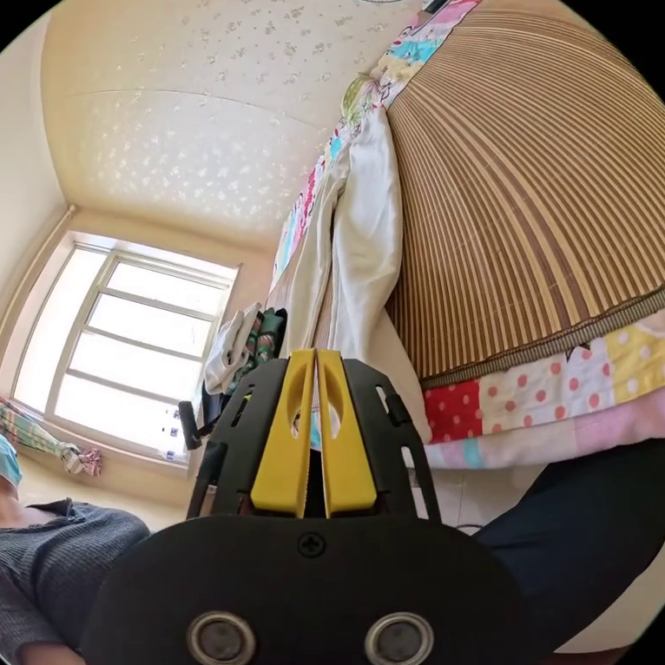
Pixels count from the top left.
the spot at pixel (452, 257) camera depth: 28.2 centimeters
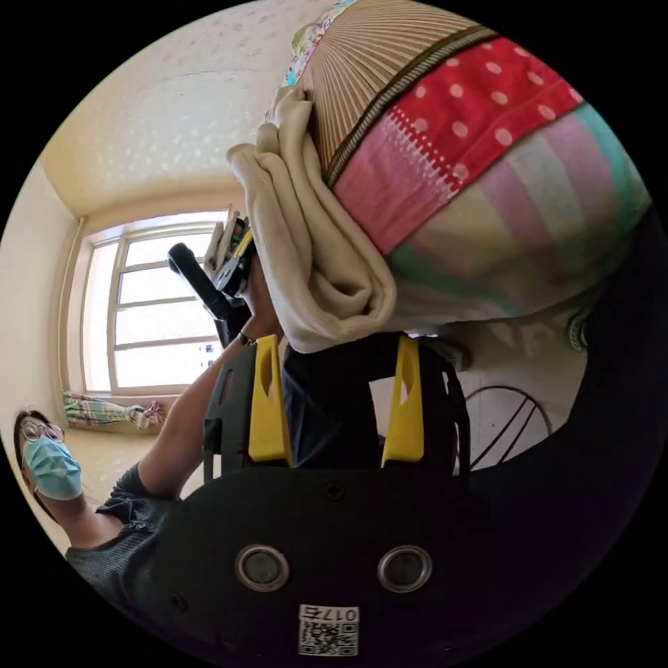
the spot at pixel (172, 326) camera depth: 153.6 centimeters
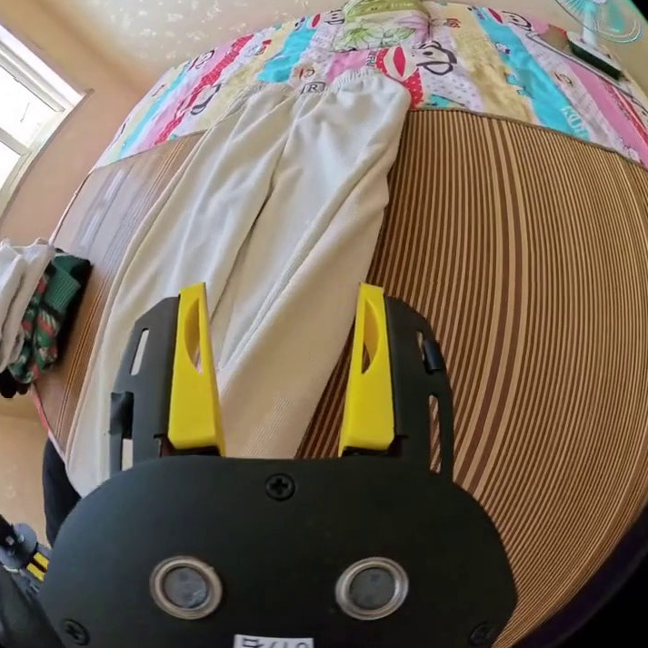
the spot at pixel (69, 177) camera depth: 81.9 centimeters
